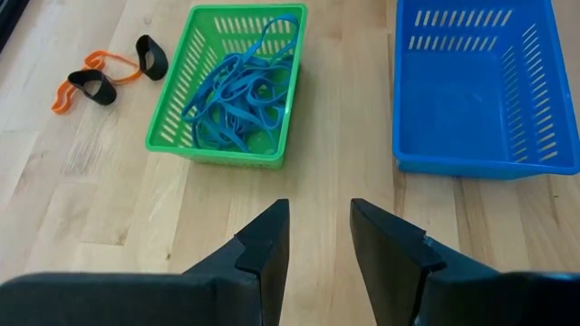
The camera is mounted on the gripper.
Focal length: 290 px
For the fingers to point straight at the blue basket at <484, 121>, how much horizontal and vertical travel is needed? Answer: right by 15.6 centimeters, up by 0.5 centimeters
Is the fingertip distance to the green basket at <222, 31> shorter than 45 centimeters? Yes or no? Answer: yes
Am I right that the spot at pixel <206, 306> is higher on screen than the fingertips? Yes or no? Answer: no
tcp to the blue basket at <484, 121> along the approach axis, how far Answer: around 15.5 centimeters
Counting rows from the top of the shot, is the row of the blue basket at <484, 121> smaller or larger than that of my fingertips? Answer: smaller
